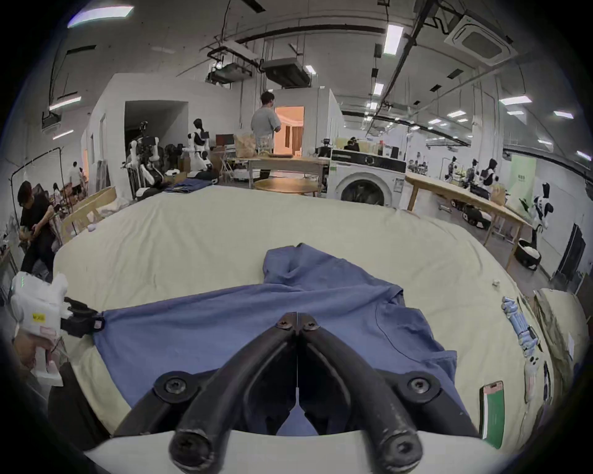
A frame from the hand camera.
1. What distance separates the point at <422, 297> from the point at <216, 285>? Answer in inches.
Around 17.6 inches, point to point.
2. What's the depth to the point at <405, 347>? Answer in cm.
About 19.3 centimetres.
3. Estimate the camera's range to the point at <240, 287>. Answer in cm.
I'd estimate 31.1 centimetres.
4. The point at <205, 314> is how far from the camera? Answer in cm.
The camera is 24.9 centimetres from the point at <205, 314>.
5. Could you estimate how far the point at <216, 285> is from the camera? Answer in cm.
32.8 centimetres from the camera.
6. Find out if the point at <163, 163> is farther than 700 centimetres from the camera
No.
